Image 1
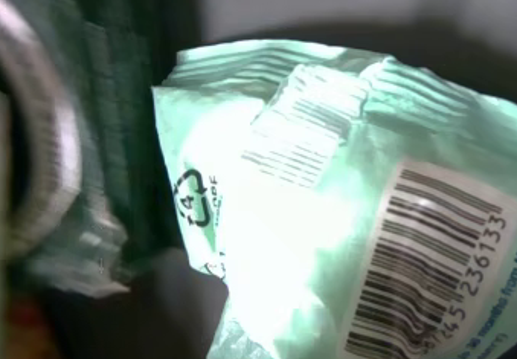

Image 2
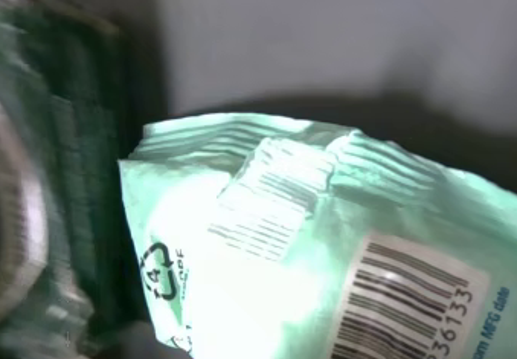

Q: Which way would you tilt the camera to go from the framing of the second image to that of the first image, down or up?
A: down
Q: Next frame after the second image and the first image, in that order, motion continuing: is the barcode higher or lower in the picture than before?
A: higher
